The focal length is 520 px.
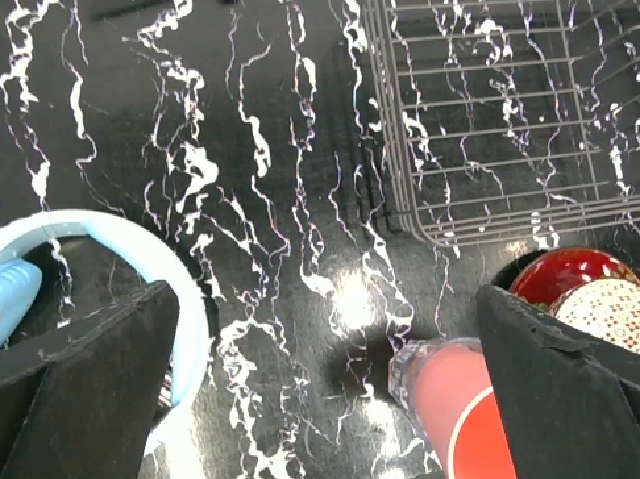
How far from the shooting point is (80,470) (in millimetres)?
93

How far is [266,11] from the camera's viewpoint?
1.484 ft

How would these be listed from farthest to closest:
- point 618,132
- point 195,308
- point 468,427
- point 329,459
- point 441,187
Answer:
point 618,132
point 441,187
point 329,459
point 195,308
point 468,427

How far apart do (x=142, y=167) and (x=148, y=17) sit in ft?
0.432

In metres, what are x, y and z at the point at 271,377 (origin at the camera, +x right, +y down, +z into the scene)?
(-0.039, 0.112, 0.426)

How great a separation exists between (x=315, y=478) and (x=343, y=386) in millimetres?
77

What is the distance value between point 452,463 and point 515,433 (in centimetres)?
17.0

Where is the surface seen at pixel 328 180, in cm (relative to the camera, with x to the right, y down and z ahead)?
(0.8, -5.1, 44.7)

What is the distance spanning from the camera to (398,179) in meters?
0.452

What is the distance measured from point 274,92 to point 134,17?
0.440ft

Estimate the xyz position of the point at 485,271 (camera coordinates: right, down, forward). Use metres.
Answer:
(0.150, 0.029, 0.461)

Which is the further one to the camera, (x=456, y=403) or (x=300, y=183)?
(x=300, y=183)

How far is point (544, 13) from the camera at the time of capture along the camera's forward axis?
0.493 meters

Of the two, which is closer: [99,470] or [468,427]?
[99,470]

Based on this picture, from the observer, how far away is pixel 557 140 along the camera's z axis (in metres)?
0.483

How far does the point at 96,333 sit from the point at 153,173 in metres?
0.348

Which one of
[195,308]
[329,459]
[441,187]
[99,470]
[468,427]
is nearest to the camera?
[99,470]

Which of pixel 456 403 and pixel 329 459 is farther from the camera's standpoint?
pixel 329 459

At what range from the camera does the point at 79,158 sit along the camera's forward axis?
41.9cm

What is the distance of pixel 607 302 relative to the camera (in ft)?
1.306

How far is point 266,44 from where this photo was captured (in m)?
0.450

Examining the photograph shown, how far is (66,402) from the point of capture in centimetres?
8.7
